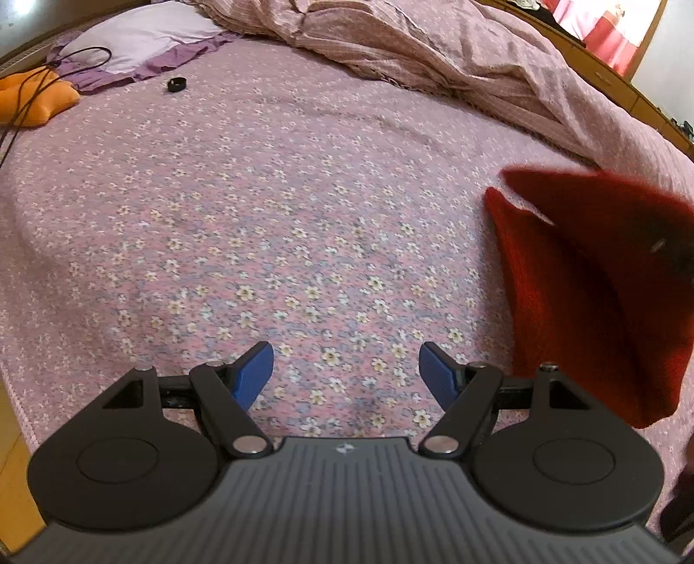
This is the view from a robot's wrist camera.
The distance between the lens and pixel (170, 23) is 0.476 m.
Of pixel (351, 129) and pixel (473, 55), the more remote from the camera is pixel (473, 55).
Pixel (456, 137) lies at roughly 0.426 m from the camera.
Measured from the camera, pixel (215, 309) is 0.186 m away.
